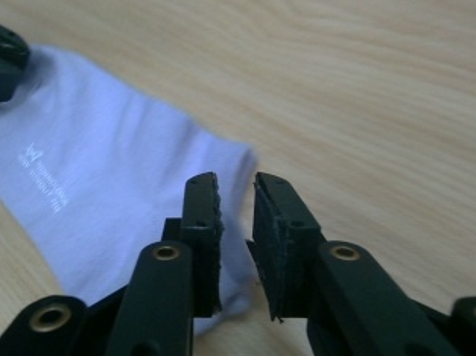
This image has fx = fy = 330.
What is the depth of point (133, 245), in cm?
11.7
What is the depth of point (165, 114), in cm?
15.6
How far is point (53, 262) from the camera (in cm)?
13.6
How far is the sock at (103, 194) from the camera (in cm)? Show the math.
True size ≈ 9.3 cm
Edges: (57, 280), (155, 99)
Size in the image = √((155 − 57)² + (280 − 99)²) = 206 px
Distance from the camera = focal length × true size / size in the image = 330 × 9.3 / 206 = 14.9 cm
